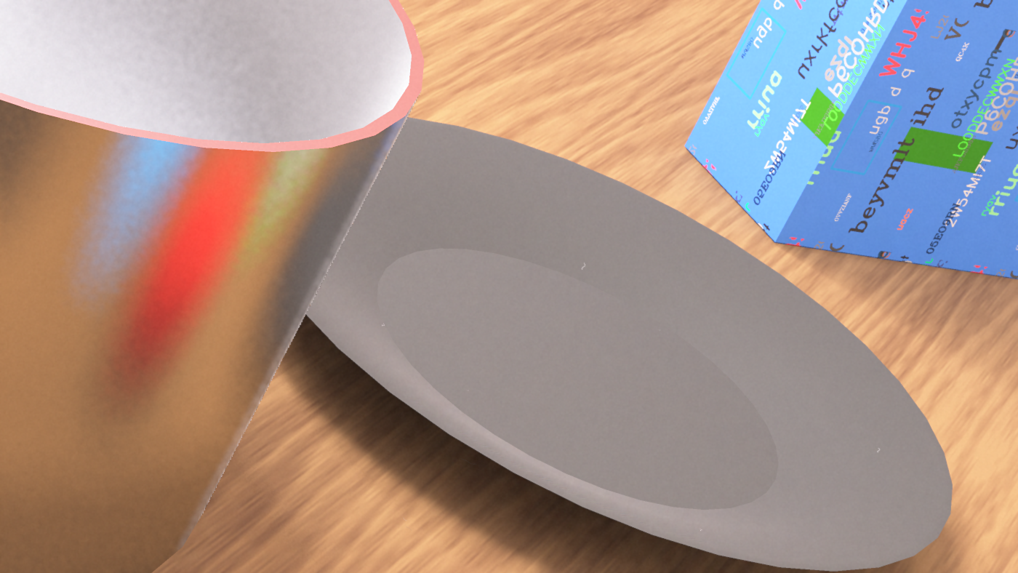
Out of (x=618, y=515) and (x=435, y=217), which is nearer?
(x=618, y=515)

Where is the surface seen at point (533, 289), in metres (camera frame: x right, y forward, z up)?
(0.007, 0.904, -0.001)

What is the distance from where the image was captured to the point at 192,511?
69.9 centimetres

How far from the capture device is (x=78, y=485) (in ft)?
2.130

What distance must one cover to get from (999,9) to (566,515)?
29.0 cm

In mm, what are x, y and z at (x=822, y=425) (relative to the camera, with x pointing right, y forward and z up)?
(87, 896, -39)

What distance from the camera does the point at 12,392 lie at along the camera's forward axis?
2.048 ft

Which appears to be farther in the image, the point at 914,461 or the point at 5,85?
the point at 914,461

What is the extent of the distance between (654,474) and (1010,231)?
0.284 m

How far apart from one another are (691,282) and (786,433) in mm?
67

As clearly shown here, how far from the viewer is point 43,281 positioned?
0.612 meters

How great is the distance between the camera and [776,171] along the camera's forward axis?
102.9 cm

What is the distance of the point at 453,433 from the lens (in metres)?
0.771

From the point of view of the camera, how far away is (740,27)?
1.202m

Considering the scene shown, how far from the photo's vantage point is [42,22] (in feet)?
2.575

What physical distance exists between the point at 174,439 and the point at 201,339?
0.028 m

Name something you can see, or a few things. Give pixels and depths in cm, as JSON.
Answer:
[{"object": "plate", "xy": [628, 358], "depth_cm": 89.2}]

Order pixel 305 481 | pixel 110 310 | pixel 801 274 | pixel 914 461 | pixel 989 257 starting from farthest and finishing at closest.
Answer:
1. pixel 989 257
2. pixel 801 274
3. pixel 914 461
4. pixel 305 481
5. pixel 110 310
